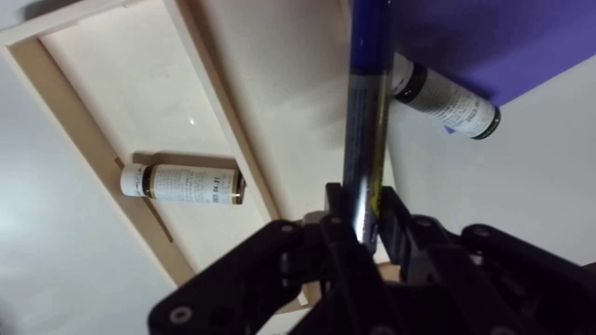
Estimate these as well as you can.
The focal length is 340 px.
> How long does the bottle seen at (x=162, y=182) measure from end to end? In cm, please.
7.9
> Need to know the nearer one: the blue marker or the bottle seen at (x=162, y=182).
blue marker
> Quick check: width of the bottle seen at (x=162, y=182)? In cm, please.
2.3
